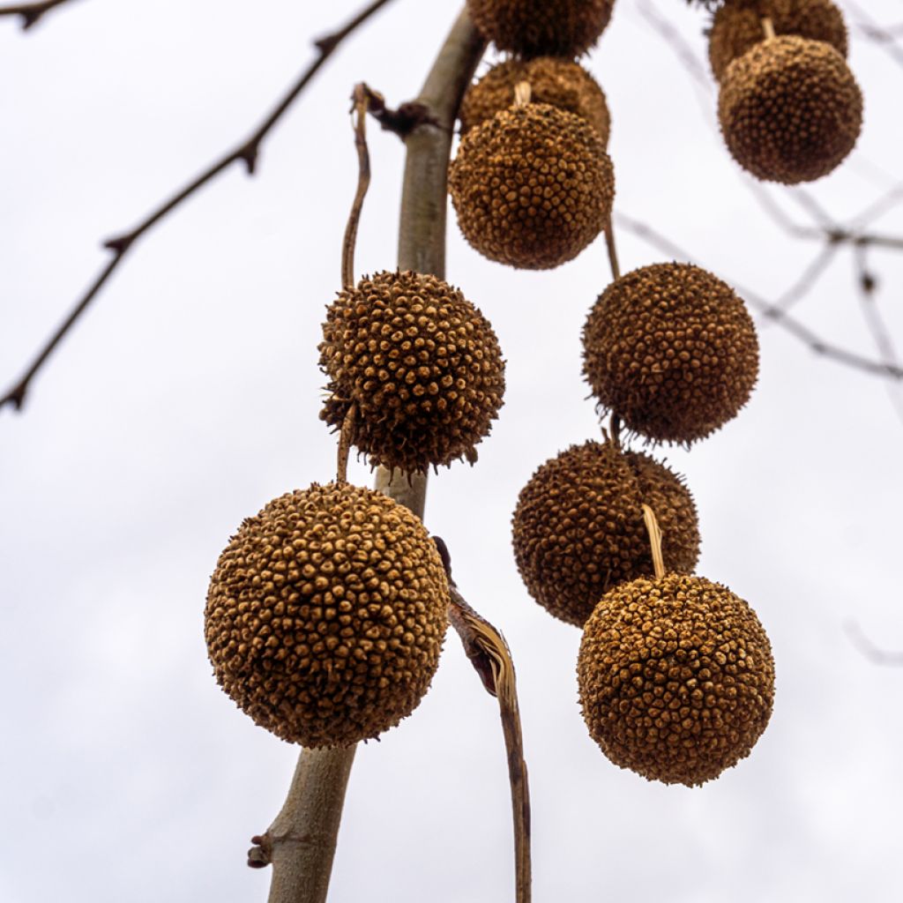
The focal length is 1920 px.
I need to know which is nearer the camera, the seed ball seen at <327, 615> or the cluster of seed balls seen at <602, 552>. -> It looks like the seed ball is nearer.
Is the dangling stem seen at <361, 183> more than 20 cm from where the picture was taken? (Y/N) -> Y
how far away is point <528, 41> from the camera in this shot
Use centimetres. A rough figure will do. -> Estimated at 30 cm.
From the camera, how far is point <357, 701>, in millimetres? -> Estimated at 216 mm.
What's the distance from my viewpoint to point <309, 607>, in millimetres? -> Roughly 215 mm from the viewpoint.
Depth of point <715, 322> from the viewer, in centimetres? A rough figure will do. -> Roughly 26 cm.
